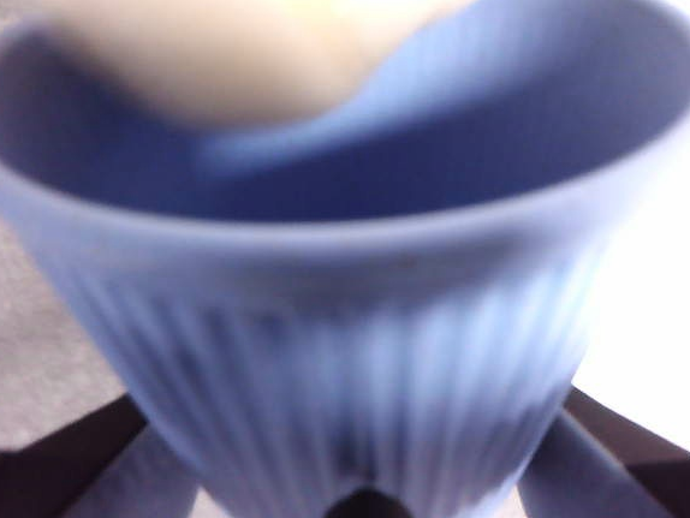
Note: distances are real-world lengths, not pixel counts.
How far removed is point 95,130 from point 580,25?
0.081m

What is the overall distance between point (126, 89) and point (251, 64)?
0.023m

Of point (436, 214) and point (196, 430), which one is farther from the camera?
point (436, 214)

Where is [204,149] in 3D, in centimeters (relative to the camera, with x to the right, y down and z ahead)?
(-2.9, -2.2, 11.1)

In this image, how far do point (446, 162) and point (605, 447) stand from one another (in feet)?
0.201

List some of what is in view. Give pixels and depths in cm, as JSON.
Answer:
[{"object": "ribbed wall", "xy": [362, 369], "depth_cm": 5.6}]

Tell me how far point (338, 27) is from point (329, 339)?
74 millimetres

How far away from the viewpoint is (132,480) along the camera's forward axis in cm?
8.3

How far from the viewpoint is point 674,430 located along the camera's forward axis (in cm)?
59.6

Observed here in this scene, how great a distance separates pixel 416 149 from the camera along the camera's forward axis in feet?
0.382

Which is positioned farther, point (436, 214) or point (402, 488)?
point (436, 214)

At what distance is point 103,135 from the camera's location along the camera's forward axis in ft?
0.301

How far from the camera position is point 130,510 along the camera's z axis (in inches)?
3.26

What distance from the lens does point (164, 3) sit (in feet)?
0.310

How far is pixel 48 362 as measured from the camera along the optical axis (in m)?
0.208

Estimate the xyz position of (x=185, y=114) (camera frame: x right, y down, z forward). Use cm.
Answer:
(-3.1, -2.8, 10.7)

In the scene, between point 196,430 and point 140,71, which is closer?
point 196,430

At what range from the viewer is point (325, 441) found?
65mm
